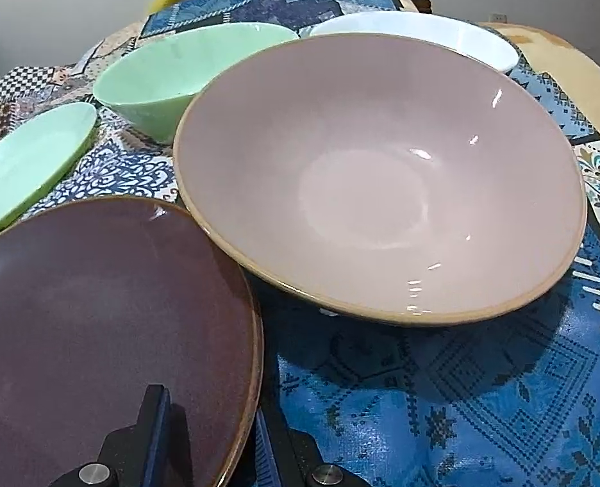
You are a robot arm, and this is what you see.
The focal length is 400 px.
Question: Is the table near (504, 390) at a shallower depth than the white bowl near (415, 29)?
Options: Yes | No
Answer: Yes

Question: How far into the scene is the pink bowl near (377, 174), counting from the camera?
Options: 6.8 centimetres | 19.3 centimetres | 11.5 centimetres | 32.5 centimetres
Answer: 19.3 centimetres

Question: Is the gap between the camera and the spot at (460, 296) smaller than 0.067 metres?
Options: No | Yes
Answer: No

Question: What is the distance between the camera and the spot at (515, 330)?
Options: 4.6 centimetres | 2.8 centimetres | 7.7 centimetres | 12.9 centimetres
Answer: 12.9 centimetres

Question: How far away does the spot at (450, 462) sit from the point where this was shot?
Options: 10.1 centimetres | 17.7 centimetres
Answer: 10.1 centimetres

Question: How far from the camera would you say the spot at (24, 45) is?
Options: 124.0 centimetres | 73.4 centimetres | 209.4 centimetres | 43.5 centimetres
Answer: 124.0 centimetres

